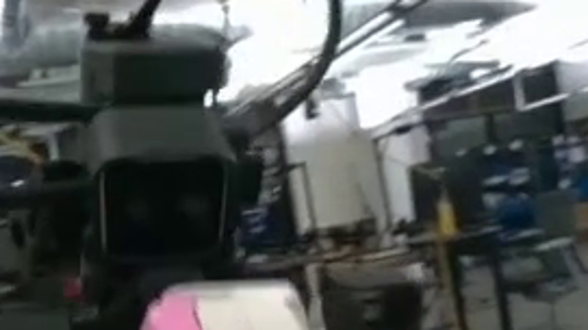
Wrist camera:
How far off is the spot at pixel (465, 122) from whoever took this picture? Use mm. Around 5739 mm
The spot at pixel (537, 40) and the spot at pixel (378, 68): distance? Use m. Around 1.23 m
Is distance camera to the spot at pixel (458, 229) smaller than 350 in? Yes
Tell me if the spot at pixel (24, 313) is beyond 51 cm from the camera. No
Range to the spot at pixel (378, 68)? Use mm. Around 5672 mm
